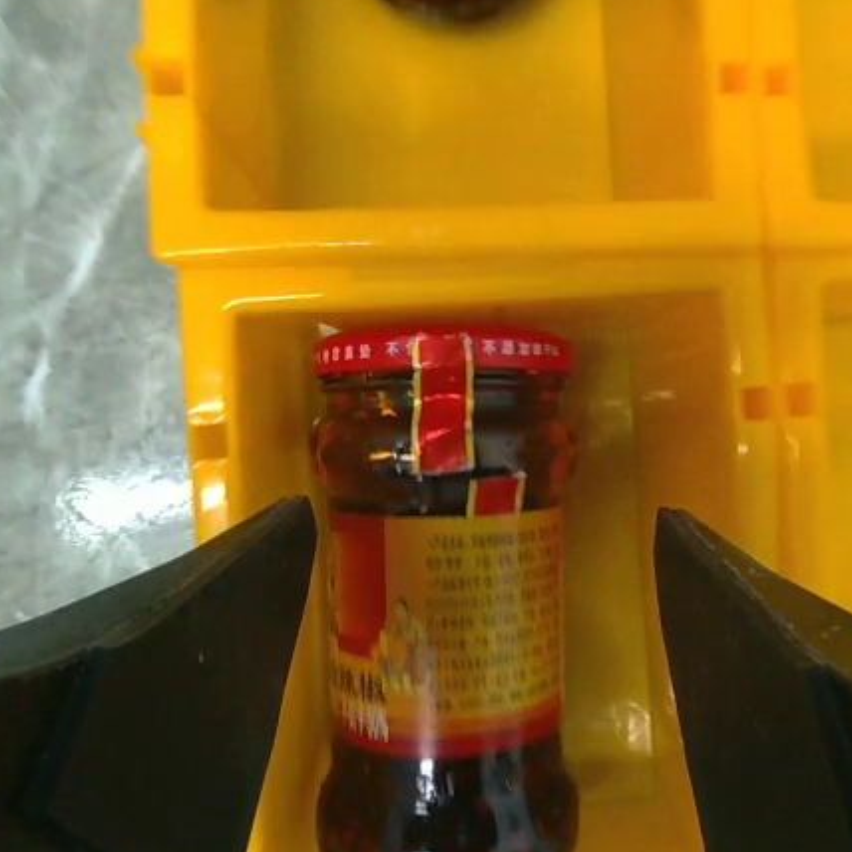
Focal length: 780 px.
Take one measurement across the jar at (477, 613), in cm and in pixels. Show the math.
Physical size ≈ 5.4 cm
Opposite edges: (330, 614), (561, 613)
Size in pixels = √((561 − 330)² + (614 − 613)²) = 231 px
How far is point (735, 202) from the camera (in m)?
0.157
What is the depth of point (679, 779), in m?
0.230
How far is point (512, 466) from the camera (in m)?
0.172
